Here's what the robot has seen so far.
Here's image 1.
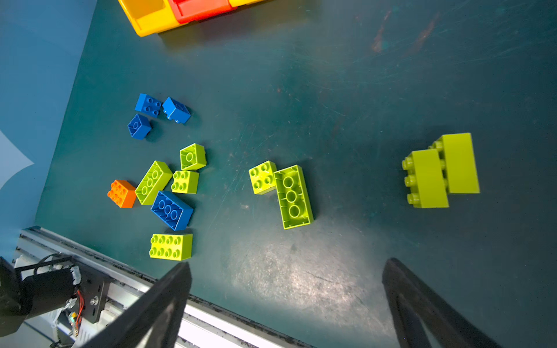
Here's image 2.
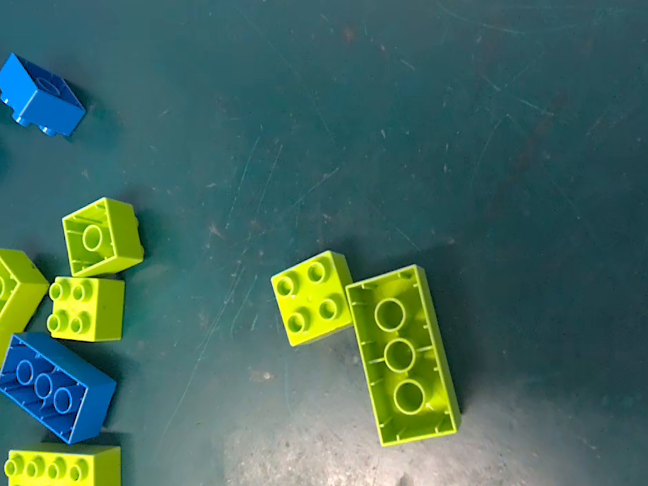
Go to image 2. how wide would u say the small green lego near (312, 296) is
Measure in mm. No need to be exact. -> 31
